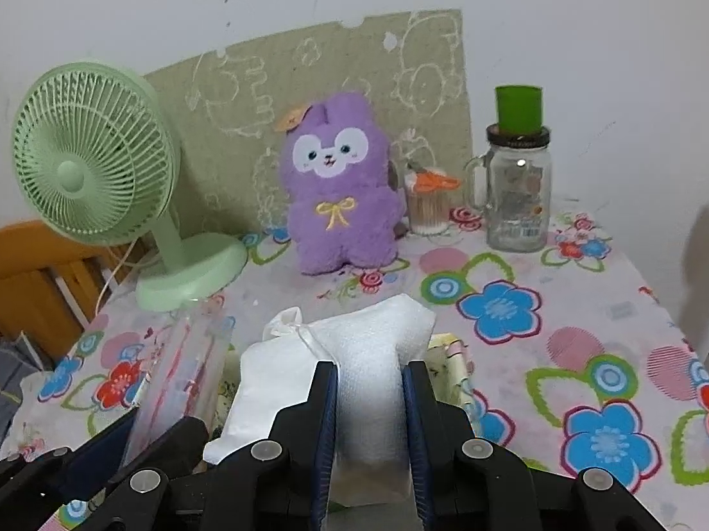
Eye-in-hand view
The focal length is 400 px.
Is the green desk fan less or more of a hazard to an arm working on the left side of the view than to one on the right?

more

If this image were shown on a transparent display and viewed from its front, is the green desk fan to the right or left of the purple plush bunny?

left

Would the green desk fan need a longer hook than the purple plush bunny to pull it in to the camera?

no

